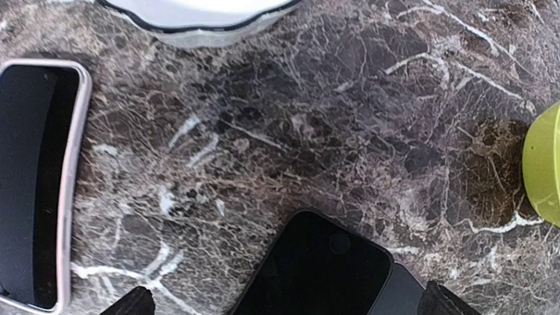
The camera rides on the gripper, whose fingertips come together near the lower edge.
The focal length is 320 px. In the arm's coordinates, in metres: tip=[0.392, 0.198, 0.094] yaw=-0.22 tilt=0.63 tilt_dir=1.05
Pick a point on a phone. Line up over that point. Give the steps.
Phone: at (43, 92)
Going straight down, the gripper lands at: (260, 262)
Offset right in the picture ≈ -0.134 m
Offset up in the picture ≈ 0.093 m
Picture right, in the arm's axes = (cos(yaw), sin(yaw)) = (cos(-0.22), sin(-0.22)) = (0.976, -0.218)
Picture up, in the arm's axes = (-sin(yaw), cos(yaw)) = (0.218, 0.976)
Move = offset right × picture right + offset up × picture up = -0.134 × (0.976, -0.218) + 0.093 × (0.218, 0.976) = (-0.111, 0.120) m
Goal = tip + move = (0.392, 0.198) + (-0.111, 0.120) = (0.281, 0.318) m
Distance to move = √((-0.111)² + 0.120²) = 0.163 m
Lined up before moving (within 0.02 m)? 0.163 ≥ 0.02, so no
